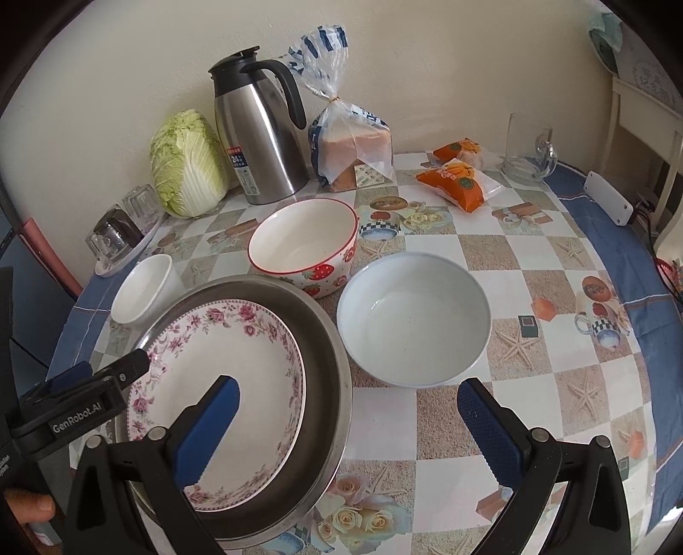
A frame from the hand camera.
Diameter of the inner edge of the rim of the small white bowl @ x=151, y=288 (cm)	11
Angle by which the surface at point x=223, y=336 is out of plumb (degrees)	66
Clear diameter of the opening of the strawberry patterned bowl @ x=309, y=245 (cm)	11
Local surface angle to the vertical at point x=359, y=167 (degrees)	17
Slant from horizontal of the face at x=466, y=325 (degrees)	55
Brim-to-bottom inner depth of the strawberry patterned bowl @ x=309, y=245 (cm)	6
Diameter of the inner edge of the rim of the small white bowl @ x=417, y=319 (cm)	10
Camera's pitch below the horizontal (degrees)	48
